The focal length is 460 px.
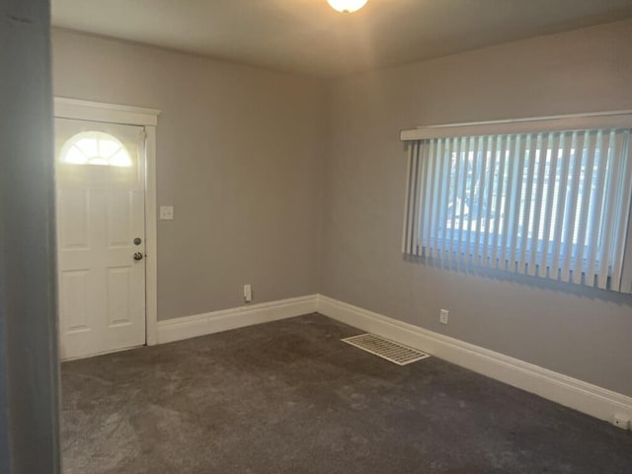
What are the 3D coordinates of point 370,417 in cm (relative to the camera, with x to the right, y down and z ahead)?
(35, 116, 298)

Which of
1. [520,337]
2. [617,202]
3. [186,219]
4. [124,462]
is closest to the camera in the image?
[124,462]

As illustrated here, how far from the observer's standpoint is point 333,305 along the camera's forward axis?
16.7 ft

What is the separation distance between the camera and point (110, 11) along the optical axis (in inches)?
120

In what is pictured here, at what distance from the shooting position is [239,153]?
4449 millimetres

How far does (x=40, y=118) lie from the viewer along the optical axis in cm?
41

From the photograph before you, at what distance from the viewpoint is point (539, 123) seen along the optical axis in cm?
318

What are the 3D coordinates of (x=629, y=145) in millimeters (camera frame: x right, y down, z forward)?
(1928, -562, 2840)

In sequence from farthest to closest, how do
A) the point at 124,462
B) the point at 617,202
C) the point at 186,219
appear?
1. the point at 186,219
2. the point at 617,202
3. the point at 124,462

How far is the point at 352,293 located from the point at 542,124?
249 cm

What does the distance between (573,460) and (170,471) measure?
2.20m

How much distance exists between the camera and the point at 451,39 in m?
3.40

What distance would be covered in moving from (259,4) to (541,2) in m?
1.66

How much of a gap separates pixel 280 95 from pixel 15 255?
451 cm

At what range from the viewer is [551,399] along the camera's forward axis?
328 centimetres

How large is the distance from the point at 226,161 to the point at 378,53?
167 cm

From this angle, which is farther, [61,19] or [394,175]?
[394,175]

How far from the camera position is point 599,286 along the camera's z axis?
298 cm

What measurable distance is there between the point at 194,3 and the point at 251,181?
194 centimetres

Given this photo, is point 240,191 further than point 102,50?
Yes

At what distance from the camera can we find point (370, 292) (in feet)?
15.3

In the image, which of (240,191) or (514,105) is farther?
(240,191)

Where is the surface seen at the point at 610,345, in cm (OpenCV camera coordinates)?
(192, 71, 301)
